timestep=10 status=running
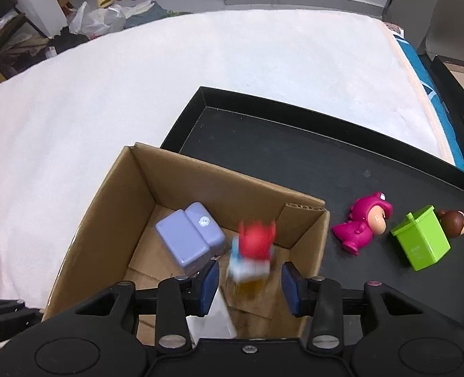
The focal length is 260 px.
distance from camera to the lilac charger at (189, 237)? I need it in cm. roughly 20.5 cm
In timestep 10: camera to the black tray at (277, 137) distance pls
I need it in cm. roughly 30.0 cm
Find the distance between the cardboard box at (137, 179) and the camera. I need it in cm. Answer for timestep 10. roughly 21.7 cm
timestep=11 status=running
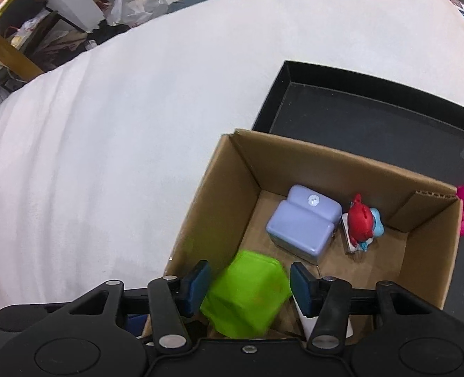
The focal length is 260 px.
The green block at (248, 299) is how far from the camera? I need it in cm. roughly 16.1 cm
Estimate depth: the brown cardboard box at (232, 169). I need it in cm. roughly 18.2 cm
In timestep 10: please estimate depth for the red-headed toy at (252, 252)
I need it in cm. roughly 19.8 cm
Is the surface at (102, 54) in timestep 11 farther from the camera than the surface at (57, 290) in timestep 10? yes
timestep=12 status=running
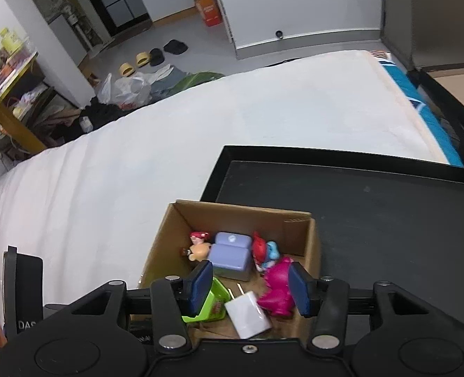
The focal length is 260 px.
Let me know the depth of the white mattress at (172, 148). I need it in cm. roughly 48.9 cm
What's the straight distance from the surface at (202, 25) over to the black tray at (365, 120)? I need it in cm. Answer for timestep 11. roughly 30.3 cm
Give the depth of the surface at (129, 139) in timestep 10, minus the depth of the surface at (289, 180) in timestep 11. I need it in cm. 13.0 cm
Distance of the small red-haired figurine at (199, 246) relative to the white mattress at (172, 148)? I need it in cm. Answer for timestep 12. roughly 25.1 cm
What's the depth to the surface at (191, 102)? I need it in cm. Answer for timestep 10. roughly 30.0 cm
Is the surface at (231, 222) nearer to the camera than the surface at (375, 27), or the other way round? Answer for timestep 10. the surface at (231, 222)
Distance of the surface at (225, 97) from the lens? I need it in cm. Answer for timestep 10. roughly 30.7 cm
